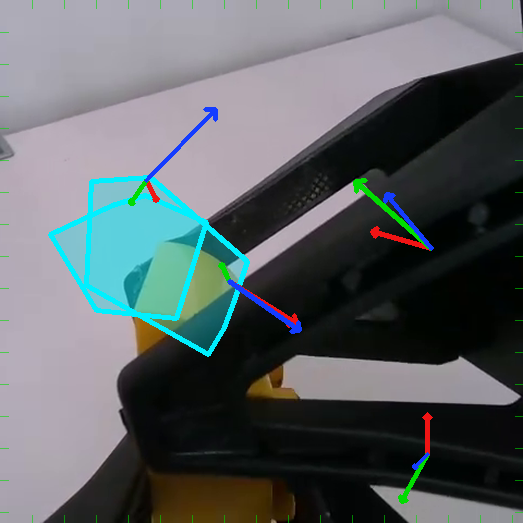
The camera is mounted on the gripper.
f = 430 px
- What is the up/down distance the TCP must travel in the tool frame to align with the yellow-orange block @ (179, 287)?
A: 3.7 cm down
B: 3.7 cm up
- B: 3.7 cm up
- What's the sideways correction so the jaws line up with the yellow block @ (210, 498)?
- 0.3 cm left
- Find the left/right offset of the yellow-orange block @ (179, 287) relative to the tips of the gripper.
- 0.8 cm left
